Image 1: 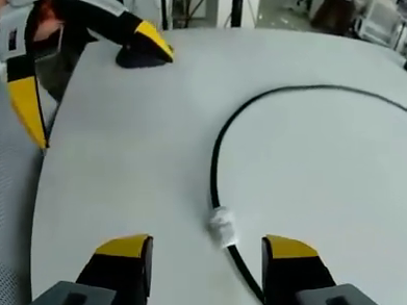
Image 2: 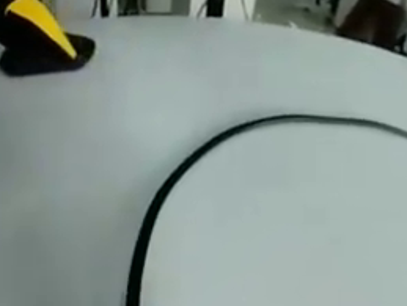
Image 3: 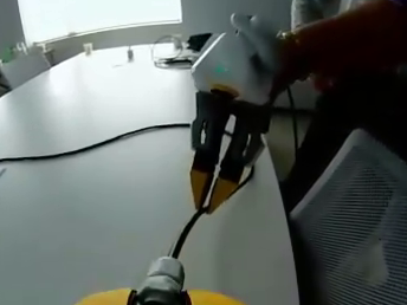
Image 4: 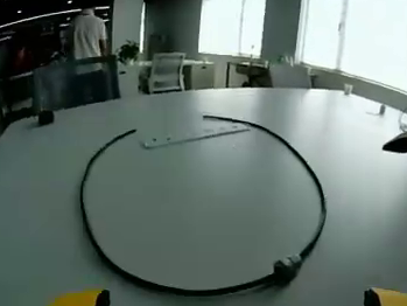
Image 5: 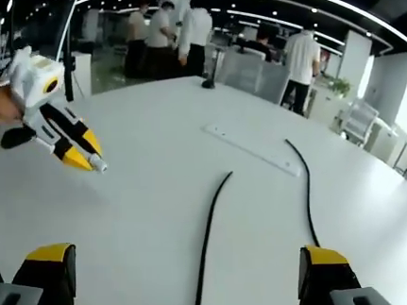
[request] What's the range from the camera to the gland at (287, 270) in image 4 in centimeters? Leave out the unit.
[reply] 22.0
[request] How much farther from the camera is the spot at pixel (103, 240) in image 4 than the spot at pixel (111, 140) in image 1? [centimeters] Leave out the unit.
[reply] 4.3
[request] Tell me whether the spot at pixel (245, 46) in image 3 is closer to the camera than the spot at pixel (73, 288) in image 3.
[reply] Yes
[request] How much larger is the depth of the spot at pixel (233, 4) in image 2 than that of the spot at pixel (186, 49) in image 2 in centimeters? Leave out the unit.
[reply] 138.9
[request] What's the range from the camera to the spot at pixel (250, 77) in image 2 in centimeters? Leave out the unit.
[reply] 34.2
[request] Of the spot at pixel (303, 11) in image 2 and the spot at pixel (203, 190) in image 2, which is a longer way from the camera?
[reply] spot at pixel (303, 11) in image 2
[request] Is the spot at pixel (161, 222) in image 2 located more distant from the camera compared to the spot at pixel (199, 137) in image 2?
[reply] No
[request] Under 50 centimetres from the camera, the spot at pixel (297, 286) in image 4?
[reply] Yes
